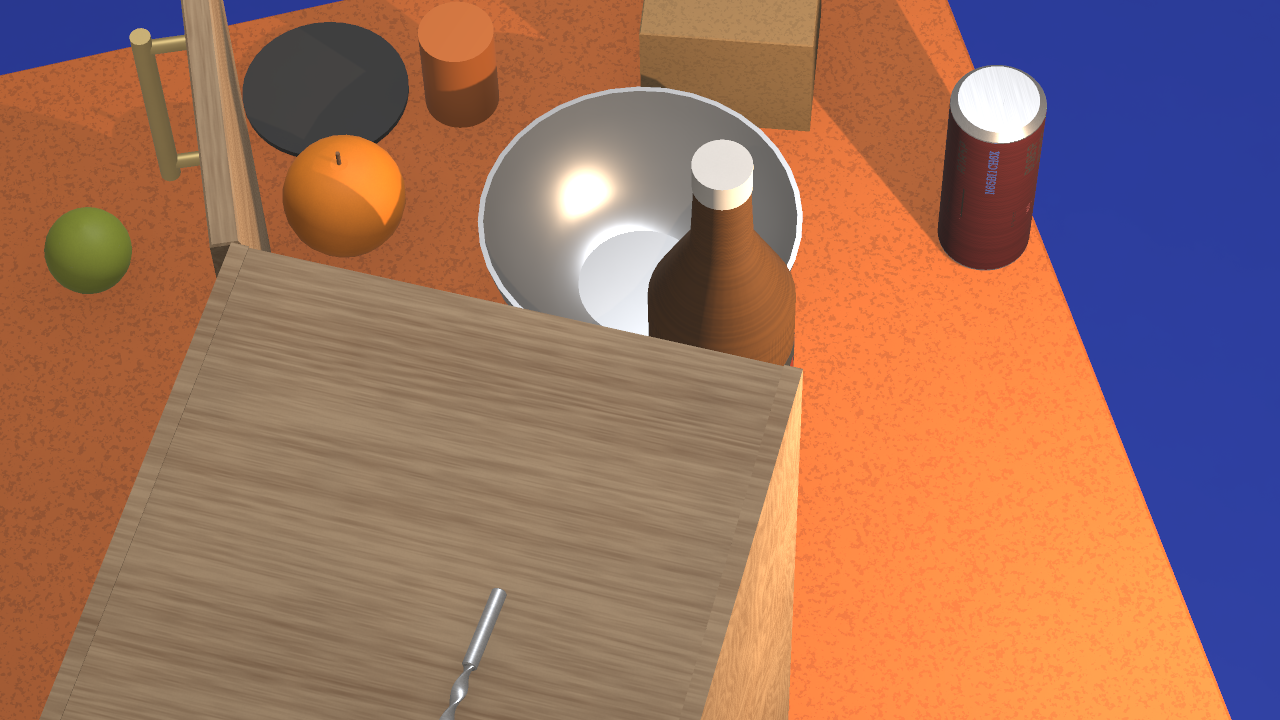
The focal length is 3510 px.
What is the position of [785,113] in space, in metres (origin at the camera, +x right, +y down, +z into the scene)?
(0.086, -0.145, 2.062)

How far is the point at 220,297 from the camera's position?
1565 millimetres

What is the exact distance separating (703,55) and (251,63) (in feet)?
0.926

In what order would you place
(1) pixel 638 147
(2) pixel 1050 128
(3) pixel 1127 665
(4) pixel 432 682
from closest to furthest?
(4) pixel 432 682, (3) pixel 1127 665, (1) pixel 638 147, (2) pixel 1050 128

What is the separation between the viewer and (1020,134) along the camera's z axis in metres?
1.911

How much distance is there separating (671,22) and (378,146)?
0.600ft

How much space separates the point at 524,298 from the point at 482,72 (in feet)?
0.489

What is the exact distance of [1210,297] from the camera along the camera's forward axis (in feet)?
9.915

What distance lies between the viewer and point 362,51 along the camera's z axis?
2108mm

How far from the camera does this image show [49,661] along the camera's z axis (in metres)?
1.898

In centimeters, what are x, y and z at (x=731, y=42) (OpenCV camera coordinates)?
(5.2, -18.2, 200.9)

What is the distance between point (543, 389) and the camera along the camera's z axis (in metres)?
1.537

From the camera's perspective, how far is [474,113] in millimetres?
2073

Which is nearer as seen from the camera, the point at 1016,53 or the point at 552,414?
the point at 552,414

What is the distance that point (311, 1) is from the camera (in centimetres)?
321.0

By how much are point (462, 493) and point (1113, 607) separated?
522 mm

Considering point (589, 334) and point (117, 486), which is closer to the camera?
point (589, 334)
